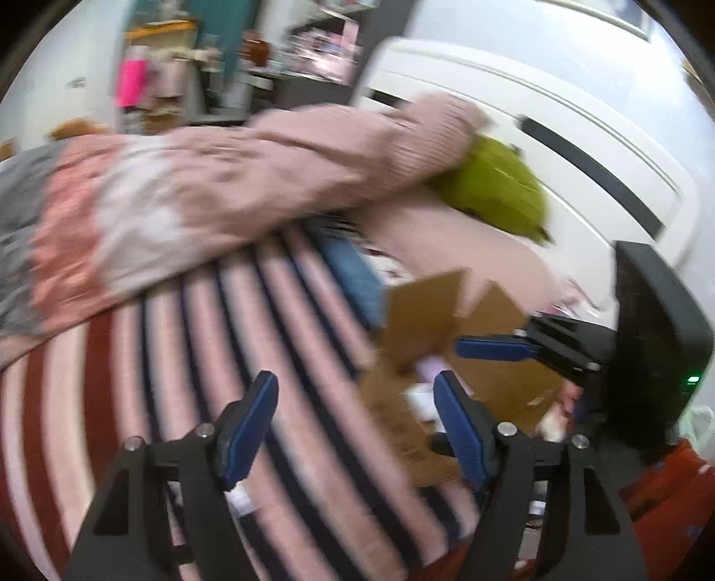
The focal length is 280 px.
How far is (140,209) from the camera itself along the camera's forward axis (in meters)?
0.310

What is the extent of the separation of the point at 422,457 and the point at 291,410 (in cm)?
16.3

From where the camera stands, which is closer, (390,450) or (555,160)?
(390,450)

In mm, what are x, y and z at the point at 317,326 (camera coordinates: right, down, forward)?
(-57, 36, 405)

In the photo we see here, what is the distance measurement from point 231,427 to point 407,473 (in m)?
0.283

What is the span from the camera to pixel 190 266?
0.383 meters

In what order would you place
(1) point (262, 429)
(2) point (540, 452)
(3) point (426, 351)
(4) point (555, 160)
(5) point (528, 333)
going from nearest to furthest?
(2) point (540, 452)
(1) point (262, 429)
(5) point (528, 333)
(3) point (426, 351)
(4) point (555, 160)

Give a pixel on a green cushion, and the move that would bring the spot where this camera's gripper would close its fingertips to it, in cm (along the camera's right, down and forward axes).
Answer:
(495, 187), offset (33.2, -30.8, 42.2)

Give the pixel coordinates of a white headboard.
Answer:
(558, 111)

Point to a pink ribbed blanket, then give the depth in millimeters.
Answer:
(267, 178), 406 millimeters

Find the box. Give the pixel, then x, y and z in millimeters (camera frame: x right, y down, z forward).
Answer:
[425, 322], at (78, 23, 303)

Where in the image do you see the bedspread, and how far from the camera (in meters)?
(201, 357), 0.317 meters

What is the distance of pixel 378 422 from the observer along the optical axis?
0.309 metres

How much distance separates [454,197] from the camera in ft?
2.074

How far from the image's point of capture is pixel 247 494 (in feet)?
0.735

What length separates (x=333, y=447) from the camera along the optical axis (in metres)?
0.291

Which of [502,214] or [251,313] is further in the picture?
[502,214]

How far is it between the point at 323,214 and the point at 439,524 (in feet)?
2.089

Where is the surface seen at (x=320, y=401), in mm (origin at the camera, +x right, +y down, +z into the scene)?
(-46, 124, 328)

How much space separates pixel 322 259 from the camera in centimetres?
51.5

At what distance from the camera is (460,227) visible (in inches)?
23.00

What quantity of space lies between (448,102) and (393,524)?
2.472 feet
